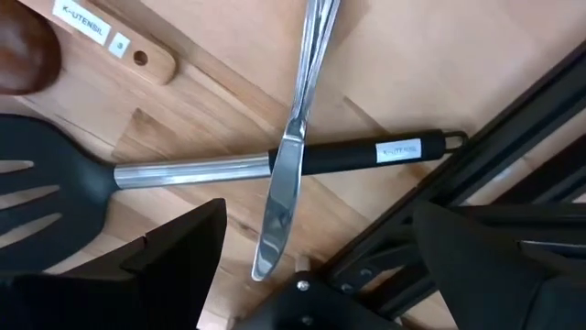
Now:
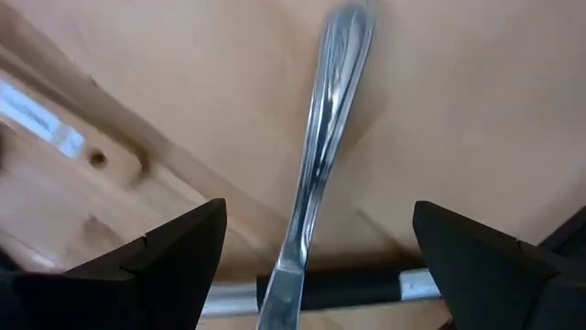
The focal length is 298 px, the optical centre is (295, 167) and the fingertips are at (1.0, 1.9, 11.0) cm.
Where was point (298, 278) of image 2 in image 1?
[298, 151]
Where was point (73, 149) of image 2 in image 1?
[121, 50]
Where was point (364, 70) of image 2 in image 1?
out of view
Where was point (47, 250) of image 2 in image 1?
[107, 138]
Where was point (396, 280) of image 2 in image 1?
[374, 150]
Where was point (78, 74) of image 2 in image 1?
out of view
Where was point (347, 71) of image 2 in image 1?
out of view
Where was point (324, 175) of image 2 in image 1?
[315, 75]
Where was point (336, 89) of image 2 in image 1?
[324, 4]
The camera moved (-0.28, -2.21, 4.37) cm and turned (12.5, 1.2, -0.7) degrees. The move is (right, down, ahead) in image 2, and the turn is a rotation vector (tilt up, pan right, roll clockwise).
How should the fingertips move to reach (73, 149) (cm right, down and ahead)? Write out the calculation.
Match in image 1: (121, 50)
Lens distortion: small
With the camera's turn undone = (121, 50) rotated by (-12.5, -1.2, 0.7) degrees = (124, 117)
Disparity in x = 124 - 73 = 51 px
Pixels from centre = 124 - 295 = -171 px
Depth = (focal length * move right - pixels from centre * move ahead) / disparity = (298 * (-0.28) - (-171) * 4.37) / 51 = (-83.44 - (-747.27)) / 51 = 663.83 / 51 = 13.0 cm
Right of the camera = (x - centre x) * depth / focal length = (73 - 295) * 13.0 / 298 = -9.7 cm
Down from the camera = (y - centre y) * depth / focal length = (149 - 167) * 13.0 / 298 = -0.8 cm
Offset = (right, down, depth) - fingertips = (-9.7, -0.8, 13.0) - (1.0, 1.9, 11.0) = (-10.7, -2.7, 2.0) cm
Is that point where the fingertips would close? no
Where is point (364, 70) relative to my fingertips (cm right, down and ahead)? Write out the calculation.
Match in image 1: out of view, so can't triangulate
Depth by eye: about 12.6 cm
Right of the camera = (x - centre x) * depth / focal length = (364 - 295) * 12.6 / 298 = 2.9 cm
Down from the camera = (y - centre y) * depth / focal length = (70 - 167) * 12.6 / 298 = -4.1 cm
Offset = (right, down, depth) - fingertips = (2.9, -4.1, 12.6) - (1.0, 1.9, 11.0) = (1.9, -6.0, 1.6) cm
Is that point where the fingertips would close? no
